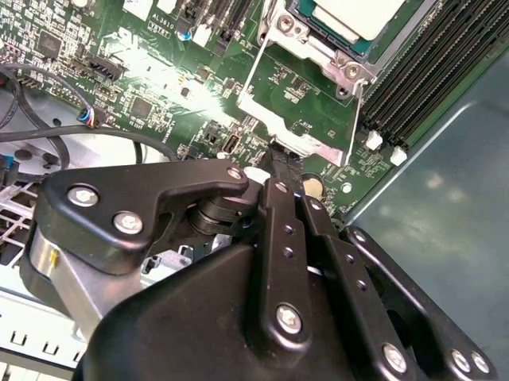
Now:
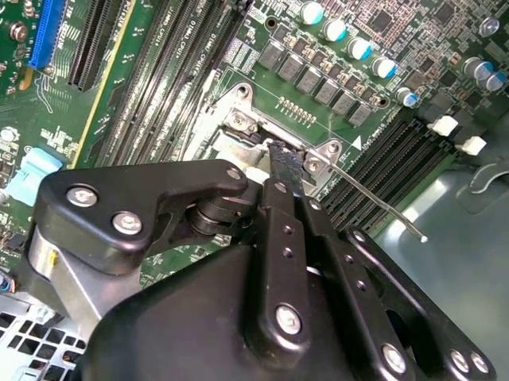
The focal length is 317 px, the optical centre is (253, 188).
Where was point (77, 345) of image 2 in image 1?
hidden
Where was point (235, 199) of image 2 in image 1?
moved
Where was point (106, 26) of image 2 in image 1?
out of view
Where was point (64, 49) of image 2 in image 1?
out of view
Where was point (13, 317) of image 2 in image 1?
hidden
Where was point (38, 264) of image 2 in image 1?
on the gripper
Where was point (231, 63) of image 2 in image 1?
out of view
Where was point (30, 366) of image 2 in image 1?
hidden
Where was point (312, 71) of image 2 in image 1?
out of view
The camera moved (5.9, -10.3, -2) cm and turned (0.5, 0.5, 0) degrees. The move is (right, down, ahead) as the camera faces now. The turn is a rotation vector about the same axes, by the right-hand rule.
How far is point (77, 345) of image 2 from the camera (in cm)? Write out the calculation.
Same point in image 1: hidden, so can't triangulate
Depth ≈ 26.1 cm
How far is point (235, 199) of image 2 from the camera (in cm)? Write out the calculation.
Same point in image 1: it moved, so can't triangulate
Depth ≈ 10.9 cm
